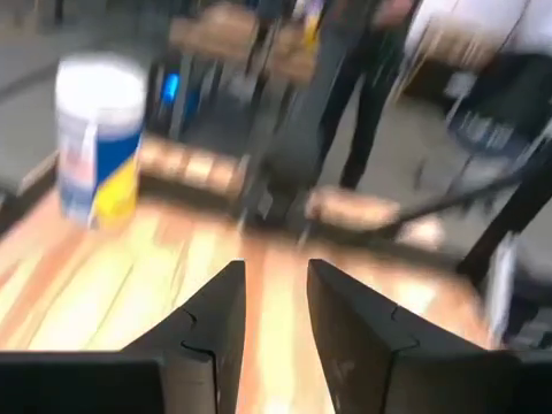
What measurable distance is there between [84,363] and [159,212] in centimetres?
58.0

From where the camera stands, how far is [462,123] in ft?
9.042

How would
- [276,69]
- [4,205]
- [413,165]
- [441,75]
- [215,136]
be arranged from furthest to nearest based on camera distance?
1. [441,75]
2. [413,165]
3. [215,136]
4. [276,69]
5. [4,205]

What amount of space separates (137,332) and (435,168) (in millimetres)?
3289

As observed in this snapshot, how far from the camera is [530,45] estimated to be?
2.558m

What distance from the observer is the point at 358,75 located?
6.009ft

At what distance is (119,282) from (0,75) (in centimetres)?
292.4

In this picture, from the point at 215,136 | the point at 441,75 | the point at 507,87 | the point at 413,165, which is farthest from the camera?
the point at 441,75

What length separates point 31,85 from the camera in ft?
8.311

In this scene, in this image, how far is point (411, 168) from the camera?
3130 millimetres

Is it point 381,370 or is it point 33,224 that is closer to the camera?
point 381,370

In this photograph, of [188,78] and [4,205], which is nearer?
[4,205]

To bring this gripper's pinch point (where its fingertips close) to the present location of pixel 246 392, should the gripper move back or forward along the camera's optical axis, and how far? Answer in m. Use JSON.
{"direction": "forward", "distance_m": 0.284}

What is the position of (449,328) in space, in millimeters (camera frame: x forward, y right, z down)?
(569, 255, 180)

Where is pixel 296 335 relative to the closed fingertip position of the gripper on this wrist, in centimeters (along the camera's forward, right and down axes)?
(36.5, 2.4, 14.3)

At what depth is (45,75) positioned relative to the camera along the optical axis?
270.7 cm

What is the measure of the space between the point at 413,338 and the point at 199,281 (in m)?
0.461

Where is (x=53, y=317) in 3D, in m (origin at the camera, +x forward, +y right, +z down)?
(0.391, -0.247, 0.123)

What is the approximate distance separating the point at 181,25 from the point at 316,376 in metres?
1.638

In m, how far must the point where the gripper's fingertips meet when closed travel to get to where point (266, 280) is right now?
0.437

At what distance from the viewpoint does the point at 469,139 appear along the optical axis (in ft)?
8.697

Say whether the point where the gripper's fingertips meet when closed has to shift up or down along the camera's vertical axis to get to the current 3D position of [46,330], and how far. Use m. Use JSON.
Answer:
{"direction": "down", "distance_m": 0.113}

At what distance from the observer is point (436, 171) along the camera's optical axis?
3257 millimetres

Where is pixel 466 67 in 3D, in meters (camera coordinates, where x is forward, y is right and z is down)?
(3.958, 1.935, -1.428)

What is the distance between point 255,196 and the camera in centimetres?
62.2

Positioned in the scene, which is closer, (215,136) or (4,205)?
(4,205)

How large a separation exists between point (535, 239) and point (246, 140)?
2.055 m
